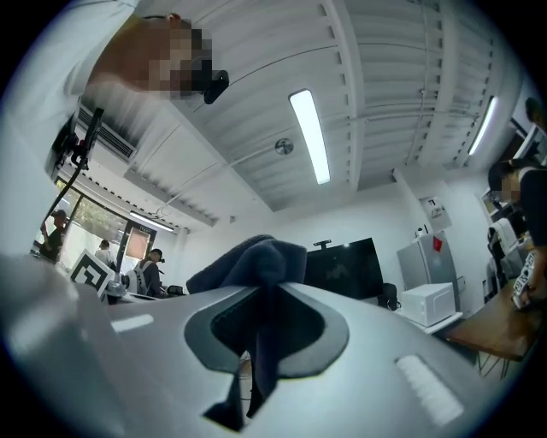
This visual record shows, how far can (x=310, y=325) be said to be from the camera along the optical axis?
62mm

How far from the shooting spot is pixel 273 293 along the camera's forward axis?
0.098m

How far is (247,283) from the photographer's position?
99 millimetres

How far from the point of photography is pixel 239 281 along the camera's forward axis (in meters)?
0.098
